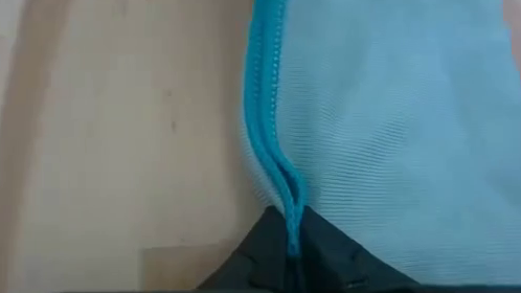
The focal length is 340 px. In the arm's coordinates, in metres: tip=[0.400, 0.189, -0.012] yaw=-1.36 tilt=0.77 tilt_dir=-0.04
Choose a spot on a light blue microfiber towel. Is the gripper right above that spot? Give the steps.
Light blue microfiber towel: at (399, 128)
Spot straight below the gripper: (281, 222)
Gap right in the image ≈ 0.053 m
Gap up in the image ≈ 0.042 m
Image right, in the arm's axes = (cos(yaw), sin(yaw)) = (cos(-1.36), sin(-1.36)) = (0.209, -0.978)
Image up, in the arm's axes = (-sin(yaw), cos(yaw)) = (0.978, 0.209)
Move = gap right × image right + gap up × image up = 0.053 × (0.209, -0.978) + 0.042 × (0.978, 0.209) = (0.052, -0.043) m
Goal = tip + move = (0.400, 0.189) + (0.052, -0.043) = (0.452, 0.146) m
Distance to move = √(0.052² + (-0.043)²) = 0.067 m
Lined up (within 0.02 m)? 0.067 ≥ 0.02, so no
